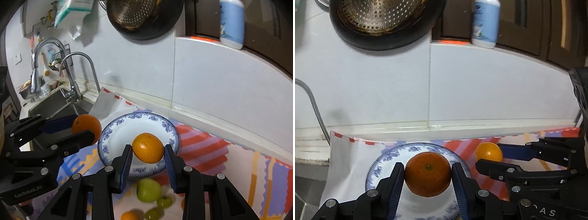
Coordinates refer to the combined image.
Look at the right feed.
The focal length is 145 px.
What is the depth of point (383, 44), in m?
0.223
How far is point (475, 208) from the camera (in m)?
0.069
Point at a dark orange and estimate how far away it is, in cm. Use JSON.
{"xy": [428, 173], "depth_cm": 10.9}
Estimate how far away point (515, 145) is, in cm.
15.0
